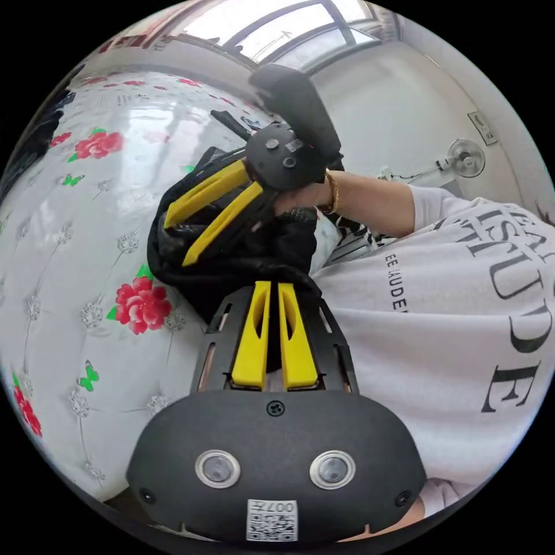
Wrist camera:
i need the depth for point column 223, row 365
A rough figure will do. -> Around 6 centimeters.
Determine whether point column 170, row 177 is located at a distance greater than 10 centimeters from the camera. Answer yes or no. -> Yes.
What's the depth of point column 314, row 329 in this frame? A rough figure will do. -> Looks like 8 centimeters.
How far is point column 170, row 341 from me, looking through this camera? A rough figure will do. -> Around 18 centimeters.
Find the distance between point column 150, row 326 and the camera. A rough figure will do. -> About 17 centimeters from the camera.
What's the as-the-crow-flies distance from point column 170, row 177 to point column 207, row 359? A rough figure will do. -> ~37 centimeters
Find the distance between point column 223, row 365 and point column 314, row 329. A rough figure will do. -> approx 5 centimeters
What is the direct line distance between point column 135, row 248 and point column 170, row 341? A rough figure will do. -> I get 14 centimeters.
